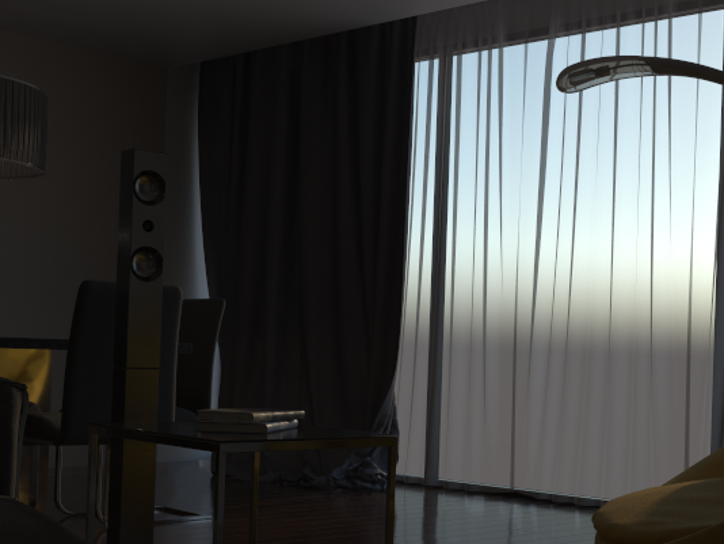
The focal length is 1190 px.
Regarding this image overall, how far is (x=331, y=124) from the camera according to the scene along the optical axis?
7.31m

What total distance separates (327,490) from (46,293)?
2.17 m

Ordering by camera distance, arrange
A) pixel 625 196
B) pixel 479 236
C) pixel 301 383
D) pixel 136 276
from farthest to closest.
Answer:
pixel 301 383 → pixel 479 236 → pixel 625 196 → pixel 136 276

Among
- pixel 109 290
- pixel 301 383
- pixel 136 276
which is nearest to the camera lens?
pixel 136 276

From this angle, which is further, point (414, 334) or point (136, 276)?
point (414, 334)

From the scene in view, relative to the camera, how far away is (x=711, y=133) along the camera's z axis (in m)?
5.46

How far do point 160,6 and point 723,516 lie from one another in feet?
15.9

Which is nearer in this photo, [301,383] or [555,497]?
[555,497]

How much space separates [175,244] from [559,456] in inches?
126

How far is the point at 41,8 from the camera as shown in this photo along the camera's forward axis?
6869mm

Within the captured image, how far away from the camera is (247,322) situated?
7522 millimetres

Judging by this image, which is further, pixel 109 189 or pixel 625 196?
pixel 109 189

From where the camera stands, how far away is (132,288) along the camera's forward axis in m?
3.34

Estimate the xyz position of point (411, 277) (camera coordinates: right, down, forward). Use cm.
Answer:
(28, 3, 690)

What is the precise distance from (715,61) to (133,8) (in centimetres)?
308

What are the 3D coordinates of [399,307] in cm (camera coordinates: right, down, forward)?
(21, 20, 681)

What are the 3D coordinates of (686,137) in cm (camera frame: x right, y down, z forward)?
(153, -65, 555)

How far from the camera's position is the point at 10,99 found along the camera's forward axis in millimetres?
4806

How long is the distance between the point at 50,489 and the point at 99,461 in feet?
4.79

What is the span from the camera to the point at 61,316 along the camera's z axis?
7569mm

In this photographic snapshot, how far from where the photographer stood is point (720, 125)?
17.9ft

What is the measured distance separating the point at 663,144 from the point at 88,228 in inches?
145

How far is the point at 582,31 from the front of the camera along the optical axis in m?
6.05
